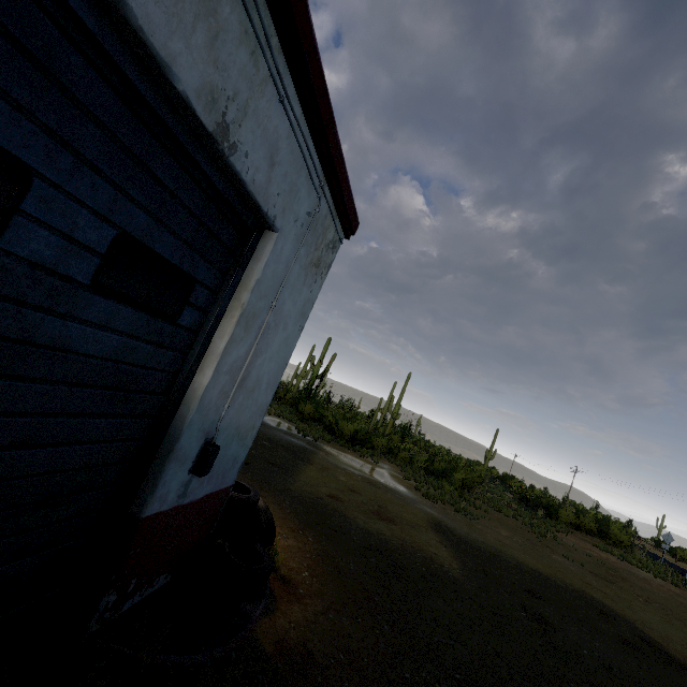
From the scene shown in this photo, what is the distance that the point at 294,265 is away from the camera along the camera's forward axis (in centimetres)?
329

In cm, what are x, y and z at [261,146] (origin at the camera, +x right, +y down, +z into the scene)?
(-54, -129, 225)

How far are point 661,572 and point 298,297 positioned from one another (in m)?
29.7

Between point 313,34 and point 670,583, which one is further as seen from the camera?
point 670,583

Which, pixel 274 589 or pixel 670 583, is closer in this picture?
pixel 274 589

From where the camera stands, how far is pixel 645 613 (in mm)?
10805

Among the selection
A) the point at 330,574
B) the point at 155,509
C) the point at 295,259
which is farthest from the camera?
the point at 330,574

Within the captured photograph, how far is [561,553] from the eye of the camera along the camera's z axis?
1558 cm

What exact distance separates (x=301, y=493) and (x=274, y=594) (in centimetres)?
443

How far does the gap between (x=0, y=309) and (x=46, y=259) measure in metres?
0.27

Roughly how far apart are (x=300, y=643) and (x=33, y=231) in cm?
393

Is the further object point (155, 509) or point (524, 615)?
point (524, 615)

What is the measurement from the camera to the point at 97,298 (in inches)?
69.4

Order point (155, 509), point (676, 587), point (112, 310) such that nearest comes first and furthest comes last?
point (112, 310)
point (155, 509)
point (676, 587)

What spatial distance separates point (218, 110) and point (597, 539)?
3405 centimetres

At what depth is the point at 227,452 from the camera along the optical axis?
338 centimetres

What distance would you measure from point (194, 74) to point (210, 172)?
20.4 inches

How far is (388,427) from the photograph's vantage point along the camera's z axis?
46.6 metres

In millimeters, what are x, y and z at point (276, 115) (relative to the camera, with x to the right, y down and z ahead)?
(-445, -1512, 2277)

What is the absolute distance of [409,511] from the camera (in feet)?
36.0

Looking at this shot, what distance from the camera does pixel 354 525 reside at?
7648 mm

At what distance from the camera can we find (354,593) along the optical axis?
4.69 metres

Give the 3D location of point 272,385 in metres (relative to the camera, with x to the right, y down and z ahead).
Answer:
(-0.79, 0.47, 3.82)
